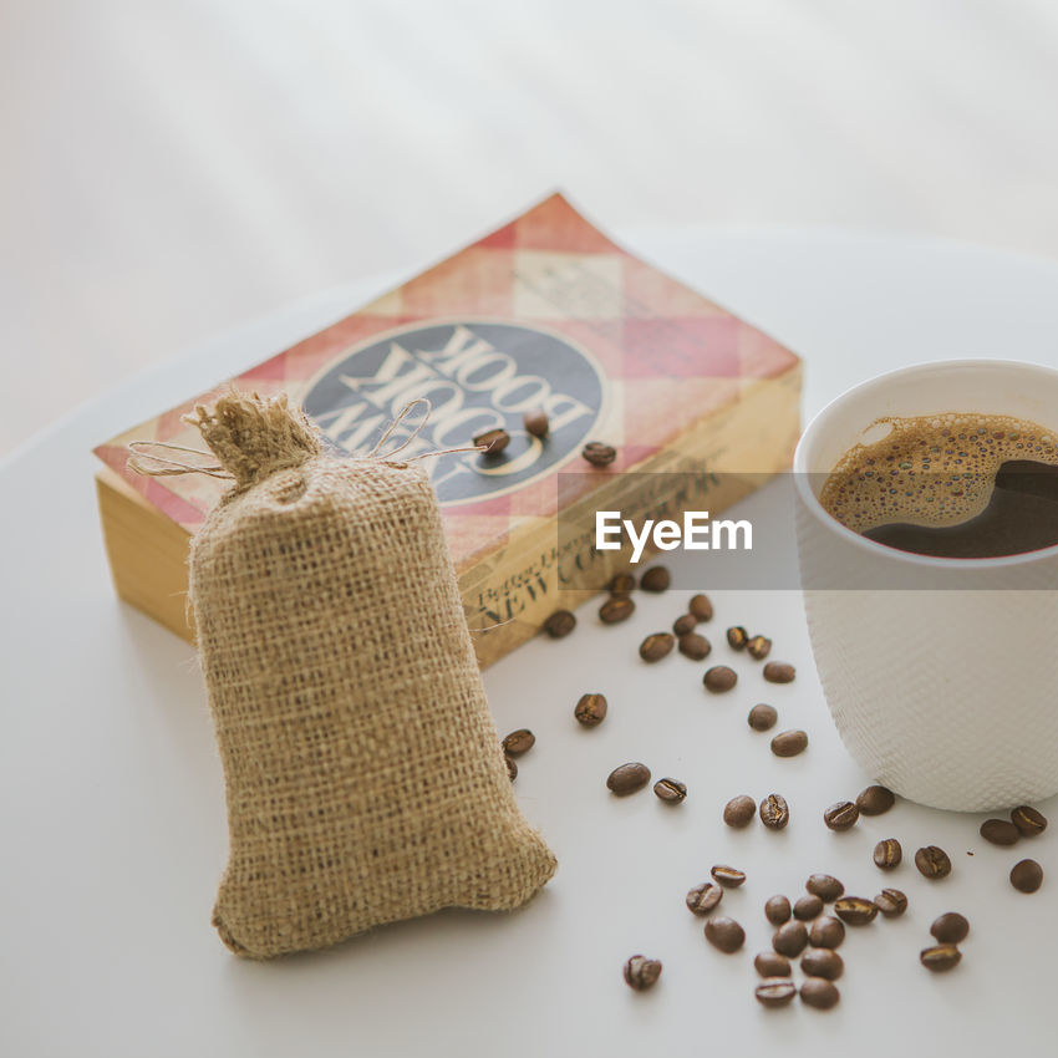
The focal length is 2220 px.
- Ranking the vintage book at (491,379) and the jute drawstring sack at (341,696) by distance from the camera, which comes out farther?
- The vintage book.
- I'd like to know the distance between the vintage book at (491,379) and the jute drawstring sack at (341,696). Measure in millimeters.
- 158 millimeters.
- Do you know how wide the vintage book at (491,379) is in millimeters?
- 108 millimeters.
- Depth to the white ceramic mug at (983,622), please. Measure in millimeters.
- 494 millimeters.
